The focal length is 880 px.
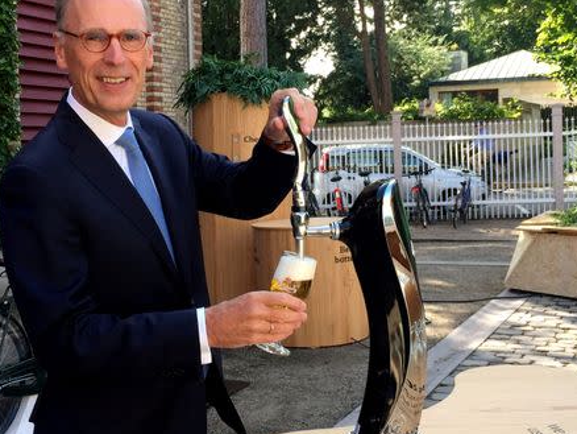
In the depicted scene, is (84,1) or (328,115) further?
(328,115)

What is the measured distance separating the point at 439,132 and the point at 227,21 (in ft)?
42.7

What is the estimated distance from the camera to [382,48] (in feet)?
97.3

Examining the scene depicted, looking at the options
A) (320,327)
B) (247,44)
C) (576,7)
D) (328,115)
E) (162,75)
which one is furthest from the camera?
(328,115)

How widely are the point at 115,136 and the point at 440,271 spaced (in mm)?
9571

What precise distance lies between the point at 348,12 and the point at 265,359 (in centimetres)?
2511

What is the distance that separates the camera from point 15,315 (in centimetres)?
456

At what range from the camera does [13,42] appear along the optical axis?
9.21 m

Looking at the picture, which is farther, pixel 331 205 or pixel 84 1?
pixel 331 205

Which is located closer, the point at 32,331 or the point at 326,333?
the point at 32,331

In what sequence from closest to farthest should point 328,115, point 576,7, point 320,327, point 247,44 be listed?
1. point 320,327
2. point 247,44
3. point 576,7
4. point 328,115

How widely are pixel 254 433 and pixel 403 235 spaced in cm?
333

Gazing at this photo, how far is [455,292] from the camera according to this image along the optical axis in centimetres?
968

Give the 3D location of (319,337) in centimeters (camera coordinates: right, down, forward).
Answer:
(24, 94, 696)

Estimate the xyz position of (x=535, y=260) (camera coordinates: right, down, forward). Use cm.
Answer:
(258, 45, 926)

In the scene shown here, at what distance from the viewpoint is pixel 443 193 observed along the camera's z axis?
56.8ft

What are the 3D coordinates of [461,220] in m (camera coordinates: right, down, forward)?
(3.39, 0.07, 17.27)

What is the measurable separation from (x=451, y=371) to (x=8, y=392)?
3.24 meters

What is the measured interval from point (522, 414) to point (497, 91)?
3931 cm

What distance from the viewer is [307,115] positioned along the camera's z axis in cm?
205

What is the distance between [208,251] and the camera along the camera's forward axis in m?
7.38

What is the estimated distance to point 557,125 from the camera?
51.7ft

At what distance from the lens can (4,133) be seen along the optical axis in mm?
9095
